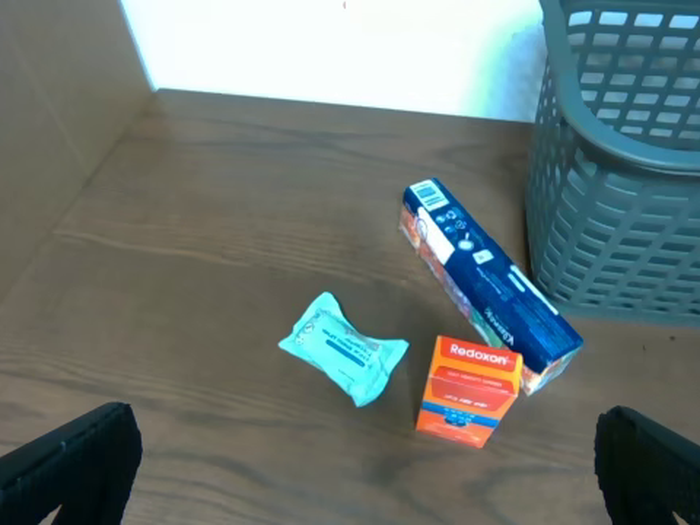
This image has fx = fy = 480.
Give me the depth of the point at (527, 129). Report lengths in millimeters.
749mm.
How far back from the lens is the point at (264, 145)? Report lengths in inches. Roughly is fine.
30in.
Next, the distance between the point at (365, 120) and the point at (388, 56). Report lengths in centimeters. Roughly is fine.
11cm.
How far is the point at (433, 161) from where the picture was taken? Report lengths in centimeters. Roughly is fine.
71cm.
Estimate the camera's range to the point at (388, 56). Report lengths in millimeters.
719mm.
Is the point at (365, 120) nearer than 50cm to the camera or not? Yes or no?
No.
